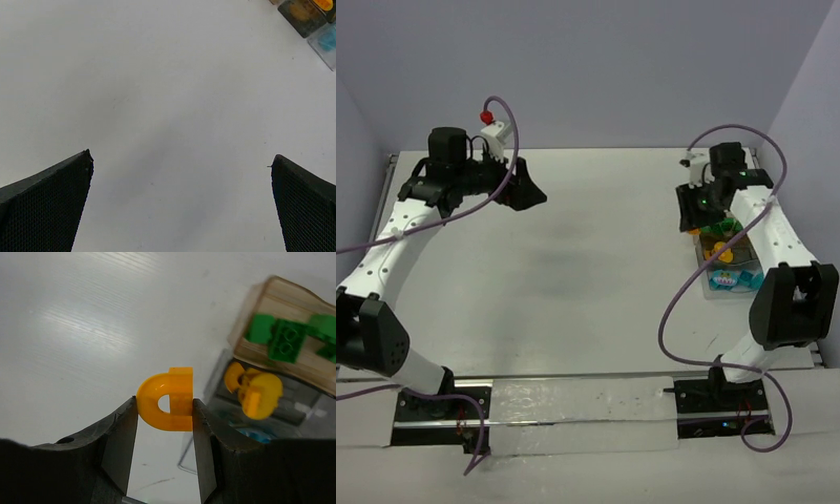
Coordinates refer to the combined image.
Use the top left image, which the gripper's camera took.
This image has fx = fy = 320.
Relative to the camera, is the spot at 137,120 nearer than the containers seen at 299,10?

Yes.

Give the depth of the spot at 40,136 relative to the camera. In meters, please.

0.379m.

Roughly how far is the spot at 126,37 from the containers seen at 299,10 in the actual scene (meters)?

0.294m.

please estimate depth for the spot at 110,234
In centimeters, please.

37.8cm.

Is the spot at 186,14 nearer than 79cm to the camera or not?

Yes.

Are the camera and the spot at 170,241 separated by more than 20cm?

Yes.

